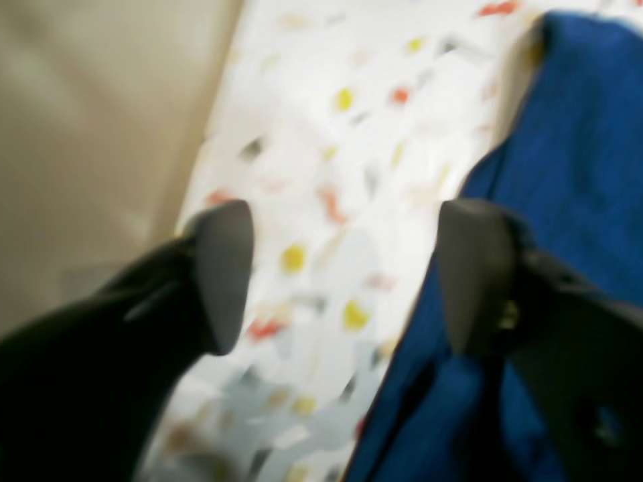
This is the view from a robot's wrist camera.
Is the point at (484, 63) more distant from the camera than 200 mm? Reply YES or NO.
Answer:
NO
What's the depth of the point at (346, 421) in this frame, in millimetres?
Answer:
162
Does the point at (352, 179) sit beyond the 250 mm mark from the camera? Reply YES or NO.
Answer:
NO
